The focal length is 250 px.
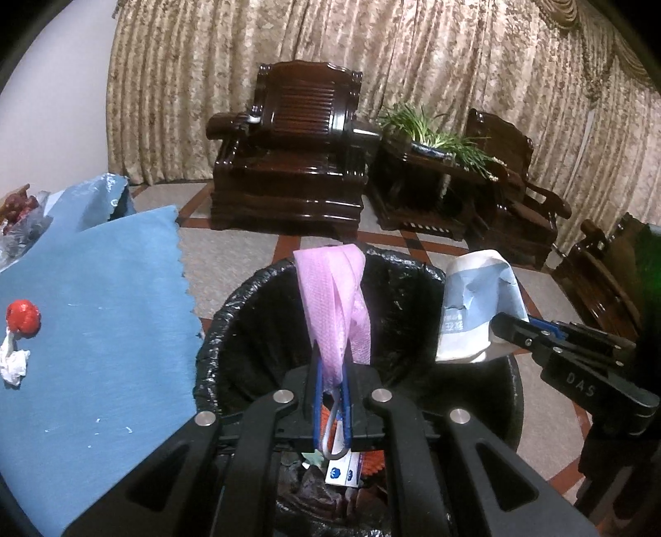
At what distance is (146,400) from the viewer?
17.3 centimetres

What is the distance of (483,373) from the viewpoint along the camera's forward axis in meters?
0.263

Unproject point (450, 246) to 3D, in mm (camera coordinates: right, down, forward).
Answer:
(769, -224, 1482)

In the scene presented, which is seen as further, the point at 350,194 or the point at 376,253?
the point at 350,194

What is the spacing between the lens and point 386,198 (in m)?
1.441

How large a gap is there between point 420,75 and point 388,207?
110.4 cm

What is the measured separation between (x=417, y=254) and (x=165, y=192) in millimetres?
1890

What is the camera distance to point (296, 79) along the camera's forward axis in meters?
1.265

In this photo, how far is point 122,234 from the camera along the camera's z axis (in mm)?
336

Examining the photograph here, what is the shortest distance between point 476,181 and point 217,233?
61.40 inches

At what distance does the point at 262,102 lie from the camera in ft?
4.302

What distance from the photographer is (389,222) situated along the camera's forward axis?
4.832 ft

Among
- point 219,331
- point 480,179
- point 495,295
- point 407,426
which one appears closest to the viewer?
point 407,426

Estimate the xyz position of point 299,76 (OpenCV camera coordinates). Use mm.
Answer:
(-204, -1349, 1256)

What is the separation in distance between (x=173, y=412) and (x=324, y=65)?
73.75 inches

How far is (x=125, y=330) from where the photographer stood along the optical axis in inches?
8.71

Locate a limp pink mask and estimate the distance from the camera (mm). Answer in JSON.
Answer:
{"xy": [335, 305], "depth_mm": 118}

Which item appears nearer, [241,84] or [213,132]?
[213,132]
